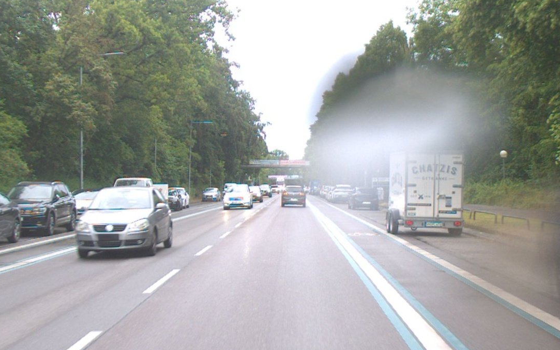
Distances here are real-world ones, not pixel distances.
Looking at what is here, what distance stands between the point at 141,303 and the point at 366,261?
6.92 meters

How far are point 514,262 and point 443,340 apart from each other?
369 inches

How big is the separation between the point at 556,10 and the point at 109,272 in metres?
11.8

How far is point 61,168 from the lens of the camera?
4502 centimetres

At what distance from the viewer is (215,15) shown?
176ft

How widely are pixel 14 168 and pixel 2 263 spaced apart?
19695mm

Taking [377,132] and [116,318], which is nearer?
[116,318]

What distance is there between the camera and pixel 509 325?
8.95 meters

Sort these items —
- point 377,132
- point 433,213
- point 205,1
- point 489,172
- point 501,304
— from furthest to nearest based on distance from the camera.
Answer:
point 489,172 → point 377,132 → point 205,1 → point 433,213 → point 501,304

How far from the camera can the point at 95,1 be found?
1921 inches

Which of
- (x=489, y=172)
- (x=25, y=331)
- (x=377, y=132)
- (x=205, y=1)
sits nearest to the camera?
(x=25, y=331)

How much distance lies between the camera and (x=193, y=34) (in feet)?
171

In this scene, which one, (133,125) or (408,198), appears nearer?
(408,198)

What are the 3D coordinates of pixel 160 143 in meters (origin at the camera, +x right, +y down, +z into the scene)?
(-10.04, -2.51, 70.27)

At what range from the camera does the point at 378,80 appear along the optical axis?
184 ft

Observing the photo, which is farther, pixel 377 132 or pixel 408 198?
pixel 377 132

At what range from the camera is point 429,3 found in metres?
44.8

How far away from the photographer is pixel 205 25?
2087 inches

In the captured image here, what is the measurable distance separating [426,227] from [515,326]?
16.6 m

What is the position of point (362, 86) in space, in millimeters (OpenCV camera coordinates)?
(5589, -5701, 56095)

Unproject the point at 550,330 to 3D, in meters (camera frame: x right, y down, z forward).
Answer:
(2.86, 1.57, 8.77)

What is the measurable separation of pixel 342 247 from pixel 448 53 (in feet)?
87.2

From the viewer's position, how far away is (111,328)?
8567 millimetres
